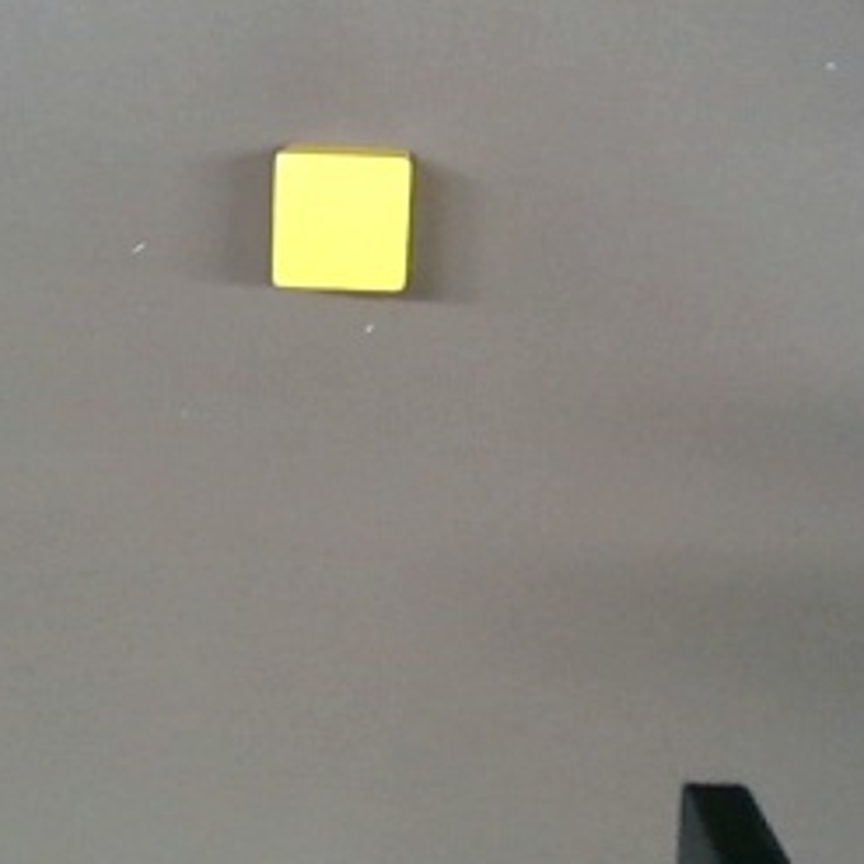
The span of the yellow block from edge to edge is 49 mm.
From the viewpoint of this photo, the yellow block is 502 mm away.
